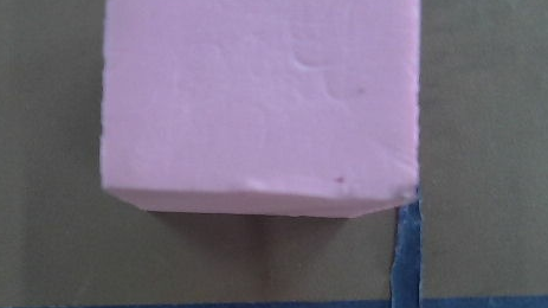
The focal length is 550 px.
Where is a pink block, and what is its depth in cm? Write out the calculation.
Position in the image: (260, 66)
Edge pixels: (104, 78), (417, 83)
Apparent size = √((417 - 104)² + (83 - 78)²) = 313 px
Physical size ≈ 6.1 cm
Depth = focal length · physical size / apparent size = 550 · 6.1 / 313 = 10.7 cm
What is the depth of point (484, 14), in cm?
17.0
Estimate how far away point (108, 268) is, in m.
0.164
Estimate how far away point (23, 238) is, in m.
0.163
